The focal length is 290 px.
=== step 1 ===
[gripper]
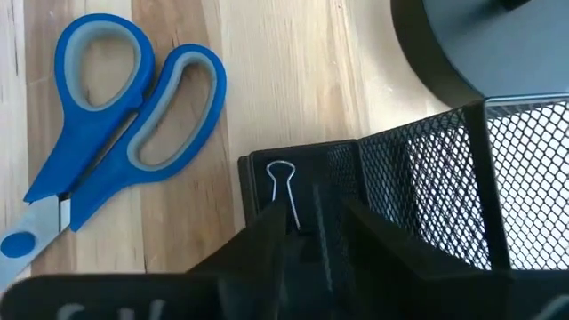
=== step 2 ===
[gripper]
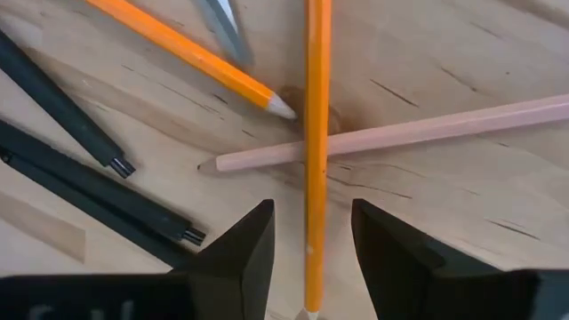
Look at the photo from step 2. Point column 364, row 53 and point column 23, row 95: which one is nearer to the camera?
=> point column 364, row 53
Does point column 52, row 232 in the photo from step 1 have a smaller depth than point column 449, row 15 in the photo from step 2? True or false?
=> false
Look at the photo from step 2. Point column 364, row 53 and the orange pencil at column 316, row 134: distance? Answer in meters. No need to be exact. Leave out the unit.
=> 0.03
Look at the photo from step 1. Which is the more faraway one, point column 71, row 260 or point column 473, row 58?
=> point column 473, row 58
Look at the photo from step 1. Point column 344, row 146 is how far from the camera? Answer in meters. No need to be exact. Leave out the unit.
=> 0.17
